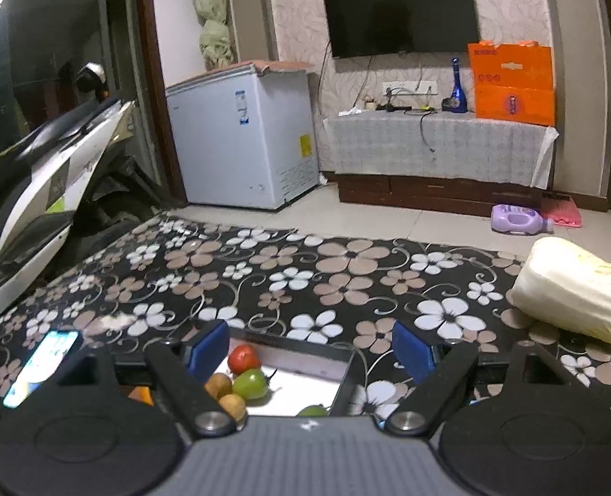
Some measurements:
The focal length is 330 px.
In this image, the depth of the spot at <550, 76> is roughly 1.022 meters.
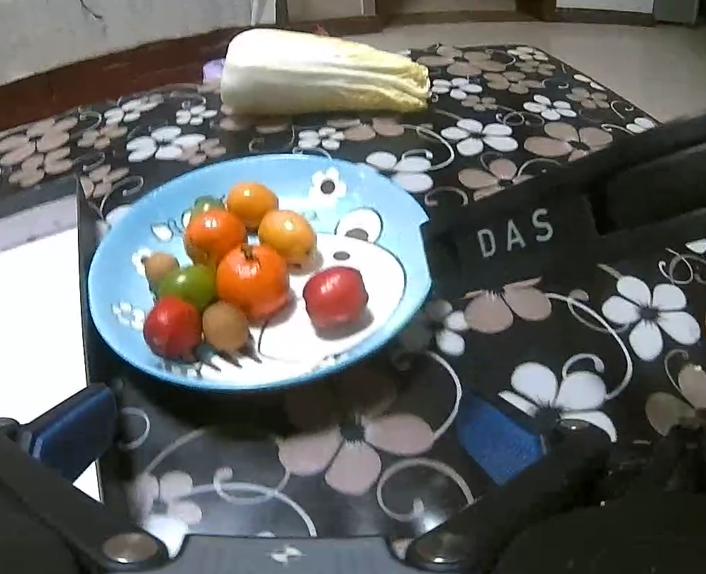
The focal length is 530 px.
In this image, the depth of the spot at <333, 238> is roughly 0.351 meters.
